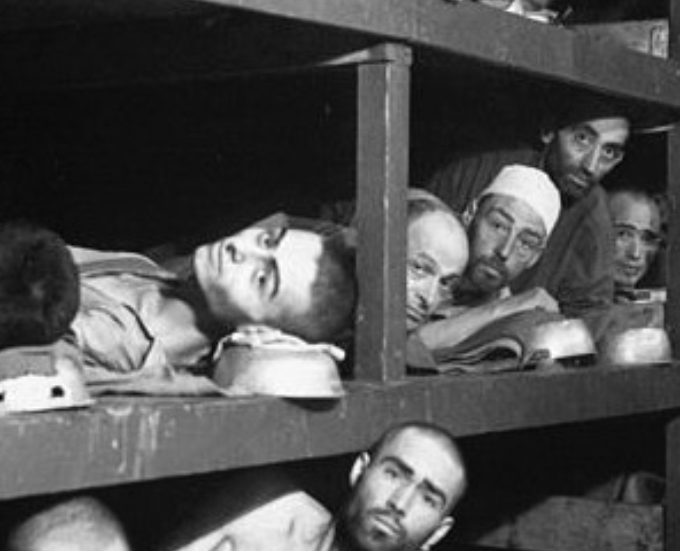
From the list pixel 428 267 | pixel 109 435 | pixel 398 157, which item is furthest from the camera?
pixel 428 267

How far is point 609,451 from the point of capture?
254 inches

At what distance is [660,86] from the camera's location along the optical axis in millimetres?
5311

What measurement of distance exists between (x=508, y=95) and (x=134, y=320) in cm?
223

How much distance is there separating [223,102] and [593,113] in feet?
4.17

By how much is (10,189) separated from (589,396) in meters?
2.14

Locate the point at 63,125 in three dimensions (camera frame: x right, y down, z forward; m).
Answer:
(-0.93, -0.51, 5.91)

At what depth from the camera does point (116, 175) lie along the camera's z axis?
606 centimetres

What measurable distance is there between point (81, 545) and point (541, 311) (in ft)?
7.06

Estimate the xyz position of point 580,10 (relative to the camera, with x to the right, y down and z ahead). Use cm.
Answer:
(108, -119, 776)

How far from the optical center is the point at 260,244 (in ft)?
14.4

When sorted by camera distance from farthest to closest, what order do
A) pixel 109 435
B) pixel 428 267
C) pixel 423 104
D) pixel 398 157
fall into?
pixel 423 104, pixel 428 267, pixel 398 157, pixel 109 435

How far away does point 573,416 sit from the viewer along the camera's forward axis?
4.84 metres

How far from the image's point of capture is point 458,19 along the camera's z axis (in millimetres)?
4223

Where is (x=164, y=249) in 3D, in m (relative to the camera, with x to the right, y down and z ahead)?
(-0.58, -0.09, 5.85)

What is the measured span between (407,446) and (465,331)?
1401 millimetres

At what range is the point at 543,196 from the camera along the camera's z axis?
18.9ft

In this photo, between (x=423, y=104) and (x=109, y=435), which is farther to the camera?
(x=423, y=104)

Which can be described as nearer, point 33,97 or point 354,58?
point 354,58

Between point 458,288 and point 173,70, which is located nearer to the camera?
point 173,70

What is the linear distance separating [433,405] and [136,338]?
0.73m

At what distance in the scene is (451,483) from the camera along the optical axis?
395cm

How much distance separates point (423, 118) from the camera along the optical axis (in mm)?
6466
